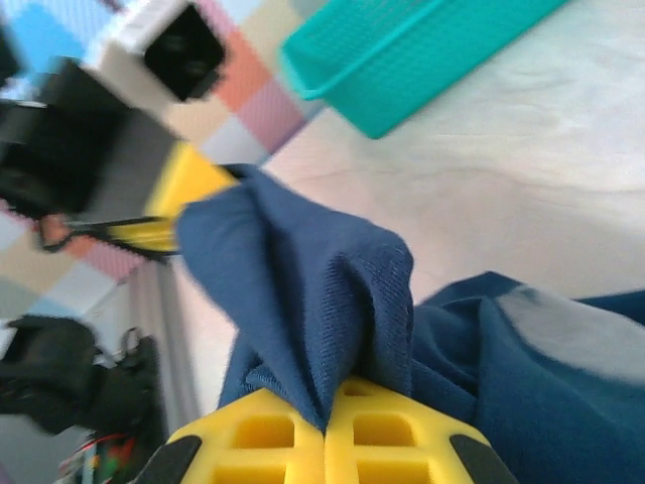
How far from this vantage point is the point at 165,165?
164 millimetres

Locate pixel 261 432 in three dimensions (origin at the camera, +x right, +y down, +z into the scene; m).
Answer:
(-0.010, 0.035, 0.072)

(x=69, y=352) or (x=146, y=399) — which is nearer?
(x=69, y=352)

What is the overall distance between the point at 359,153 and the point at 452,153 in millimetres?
128

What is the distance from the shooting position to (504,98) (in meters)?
0.395

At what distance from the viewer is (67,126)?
0.170 metres

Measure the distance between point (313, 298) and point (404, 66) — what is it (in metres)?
0.395

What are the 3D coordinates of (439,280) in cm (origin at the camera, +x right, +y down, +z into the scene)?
(9.7, 3.0, 31.3)

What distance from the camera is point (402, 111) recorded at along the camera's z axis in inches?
17.91

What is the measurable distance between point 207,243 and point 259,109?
1.911 feet

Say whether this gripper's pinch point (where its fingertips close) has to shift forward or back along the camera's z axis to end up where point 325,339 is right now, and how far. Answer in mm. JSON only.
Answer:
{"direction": "back", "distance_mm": 19}

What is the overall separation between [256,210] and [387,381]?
58mm

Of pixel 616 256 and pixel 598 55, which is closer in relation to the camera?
pixel 616 256

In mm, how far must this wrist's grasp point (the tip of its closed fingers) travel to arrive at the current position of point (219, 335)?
364

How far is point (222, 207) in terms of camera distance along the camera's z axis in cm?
11.6

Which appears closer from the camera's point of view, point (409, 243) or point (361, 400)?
point (361, 400)

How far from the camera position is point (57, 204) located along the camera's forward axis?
0.178 m

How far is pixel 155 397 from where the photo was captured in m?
0.422

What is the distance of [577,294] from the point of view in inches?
9.75

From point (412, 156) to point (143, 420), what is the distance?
39.6cm

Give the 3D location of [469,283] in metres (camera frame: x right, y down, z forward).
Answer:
(0.105, 0.028, 0.275)

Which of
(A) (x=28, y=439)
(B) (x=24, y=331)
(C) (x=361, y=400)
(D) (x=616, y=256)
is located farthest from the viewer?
(A) (x=28, y=439)

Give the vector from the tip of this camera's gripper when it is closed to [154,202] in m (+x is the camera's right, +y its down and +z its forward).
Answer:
(-0.067, -0.052, 0.067)

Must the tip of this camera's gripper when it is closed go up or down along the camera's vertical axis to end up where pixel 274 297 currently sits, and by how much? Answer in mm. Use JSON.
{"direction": "up", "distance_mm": 23}

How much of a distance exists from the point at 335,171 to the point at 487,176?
197mm

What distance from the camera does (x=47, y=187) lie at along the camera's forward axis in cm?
17.6

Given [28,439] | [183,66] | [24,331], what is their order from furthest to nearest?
[28,439], [24,331], [183,66]
